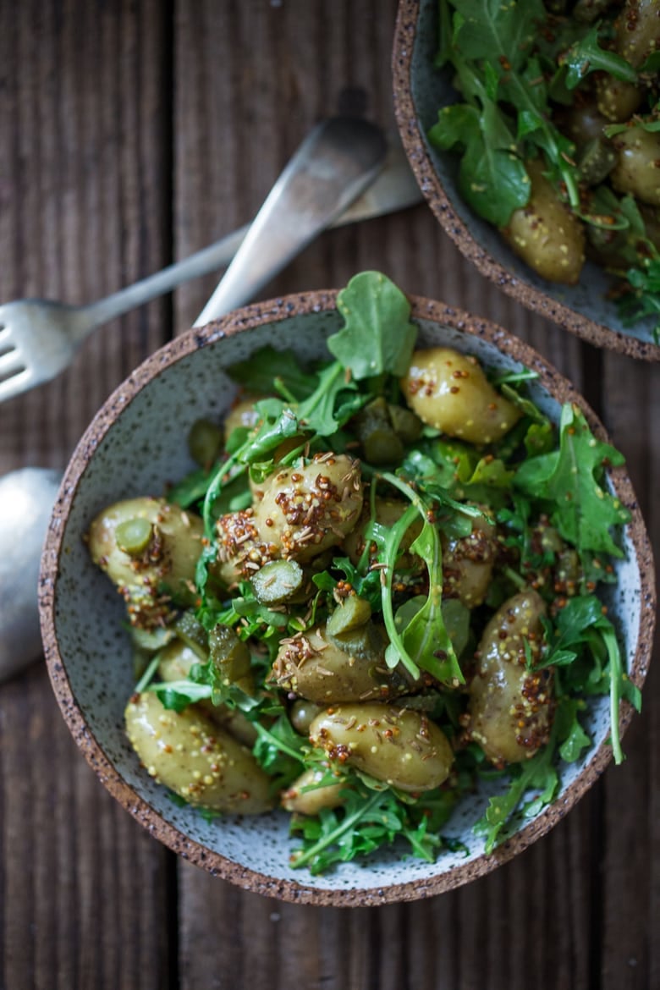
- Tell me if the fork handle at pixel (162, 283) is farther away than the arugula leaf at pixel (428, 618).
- Yep
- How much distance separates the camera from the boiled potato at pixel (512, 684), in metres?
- Maybe 0.395 metres.
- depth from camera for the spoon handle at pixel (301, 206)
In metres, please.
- That's 0.457 metres.
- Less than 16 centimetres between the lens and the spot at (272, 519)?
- Nope
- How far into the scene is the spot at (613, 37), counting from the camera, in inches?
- I'd say 16.1 inches.
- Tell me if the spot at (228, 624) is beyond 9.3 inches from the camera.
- Yep
